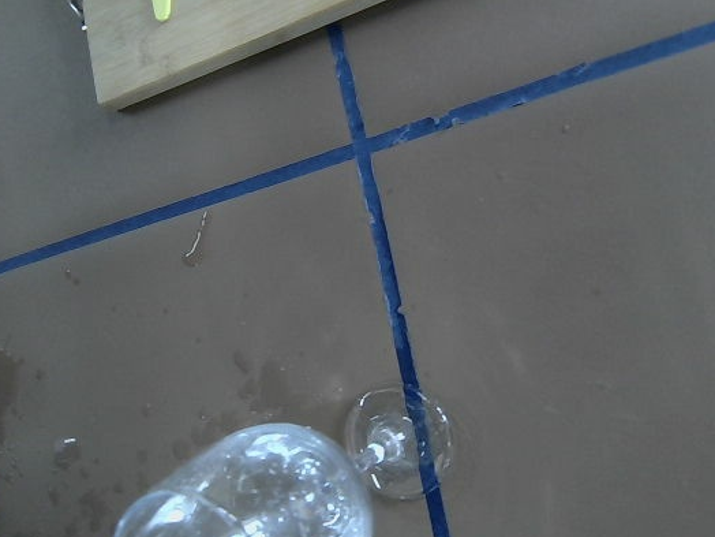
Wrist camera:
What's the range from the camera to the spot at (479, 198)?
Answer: approximately 36.4 cm
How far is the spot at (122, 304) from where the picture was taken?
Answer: approximately 47.3 cm
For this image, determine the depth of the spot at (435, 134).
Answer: approximately 37.5 cm
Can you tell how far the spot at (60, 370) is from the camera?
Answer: approximately 49.8 cm
